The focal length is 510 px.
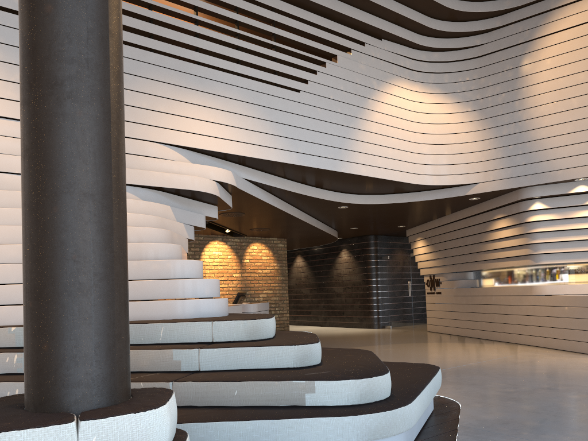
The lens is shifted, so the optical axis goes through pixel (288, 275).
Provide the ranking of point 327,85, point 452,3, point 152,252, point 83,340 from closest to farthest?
point 83,340
point 152,252
point 327,85
point 452,3

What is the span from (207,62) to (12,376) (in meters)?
4.34

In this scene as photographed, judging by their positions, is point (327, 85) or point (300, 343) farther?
point (327, 85)

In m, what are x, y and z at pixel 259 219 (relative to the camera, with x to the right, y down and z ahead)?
(-0.55, -1.07, 9.61)

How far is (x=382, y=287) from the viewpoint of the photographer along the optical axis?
14.6 meters

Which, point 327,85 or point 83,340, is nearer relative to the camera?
point 83,340

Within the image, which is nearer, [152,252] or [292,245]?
[152,252]

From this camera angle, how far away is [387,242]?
14.5 meters

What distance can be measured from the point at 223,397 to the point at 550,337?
23.7 ft

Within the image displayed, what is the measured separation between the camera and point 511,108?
8370 mm

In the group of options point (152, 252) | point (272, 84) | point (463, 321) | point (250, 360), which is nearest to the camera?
point (250, 360)

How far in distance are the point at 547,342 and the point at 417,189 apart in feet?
11.3

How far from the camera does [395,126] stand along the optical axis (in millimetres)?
8372

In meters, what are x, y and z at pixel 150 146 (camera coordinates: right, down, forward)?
(-1.57, -1.46, 5.75)

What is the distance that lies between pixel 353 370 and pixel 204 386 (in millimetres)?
1019

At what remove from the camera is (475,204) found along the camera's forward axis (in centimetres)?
991

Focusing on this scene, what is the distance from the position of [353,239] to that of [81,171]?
13522 mm

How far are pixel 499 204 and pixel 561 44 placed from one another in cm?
266

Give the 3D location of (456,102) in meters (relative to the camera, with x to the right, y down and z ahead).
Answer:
(2.93, -3.02, 8.84)

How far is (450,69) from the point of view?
884 cm

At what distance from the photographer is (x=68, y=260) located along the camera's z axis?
1.78m

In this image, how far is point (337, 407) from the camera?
10.4 feet

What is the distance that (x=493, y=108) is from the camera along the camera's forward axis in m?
8.55
